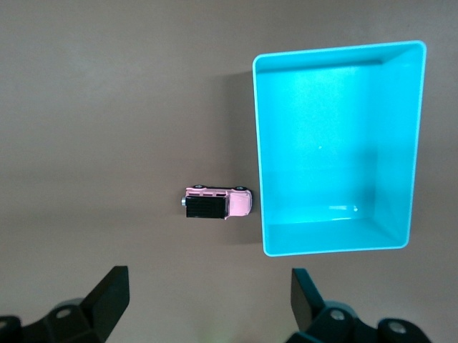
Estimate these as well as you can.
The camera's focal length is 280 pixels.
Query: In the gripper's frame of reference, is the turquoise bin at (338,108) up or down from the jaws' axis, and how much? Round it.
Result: The up/down move of the end effector in its own frame that lines it up with the turquoise bin at (338,108) is 13 cm up.
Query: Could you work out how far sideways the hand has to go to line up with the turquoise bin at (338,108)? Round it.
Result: 21 cm to the right to line up with the turquoise bin.
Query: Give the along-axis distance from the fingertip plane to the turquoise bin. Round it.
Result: Looks like 35 cm.
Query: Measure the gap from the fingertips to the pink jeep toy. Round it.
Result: Distance is 34 cm.
